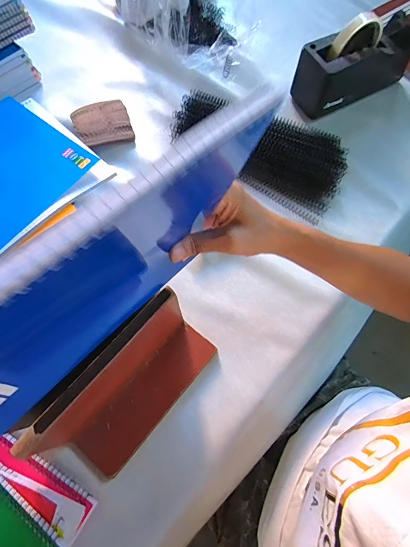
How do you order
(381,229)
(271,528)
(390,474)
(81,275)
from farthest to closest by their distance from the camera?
(381,229)
(271,528)
(81,275)
(390,474)

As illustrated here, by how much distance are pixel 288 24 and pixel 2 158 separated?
2.080 feet

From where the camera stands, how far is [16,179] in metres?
0.481

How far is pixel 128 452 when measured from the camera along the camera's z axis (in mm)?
394

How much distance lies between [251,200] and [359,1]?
0.728 m

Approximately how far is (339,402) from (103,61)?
76.1cm

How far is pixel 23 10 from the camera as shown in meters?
0.543

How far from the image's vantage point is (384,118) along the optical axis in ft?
1.970

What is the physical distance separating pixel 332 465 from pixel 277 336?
18.1 cm

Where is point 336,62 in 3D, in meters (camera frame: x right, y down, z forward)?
(0.205, -0.330, 0.506)

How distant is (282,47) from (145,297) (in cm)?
63.7

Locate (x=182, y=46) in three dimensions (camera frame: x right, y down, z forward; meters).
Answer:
(-0.040, -0.399, 0.571)

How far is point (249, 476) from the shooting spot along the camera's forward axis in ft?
1.728

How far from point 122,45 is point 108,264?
56.7 cm

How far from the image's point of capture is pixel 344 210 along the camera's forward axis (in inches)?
20.75

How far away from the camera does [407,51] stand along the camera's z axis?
57.1 centimetres

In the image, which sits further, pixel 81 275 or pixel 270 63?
pixel 270 63

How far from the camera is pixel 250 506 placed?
0.504 metres

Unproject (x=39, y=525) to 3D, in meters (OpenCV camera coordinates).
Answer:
(-0.172, 0.262, 0.332)

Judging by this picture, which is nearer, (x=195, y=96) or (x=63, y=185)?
(x=63, y=185)

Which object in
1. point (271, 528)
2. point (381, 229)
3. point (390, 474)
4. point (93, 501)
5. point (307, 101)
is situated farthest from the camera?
point (307, 101)

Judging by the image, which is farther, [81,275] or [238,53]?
[238,53]

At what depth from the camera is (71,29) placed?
67.1 cm
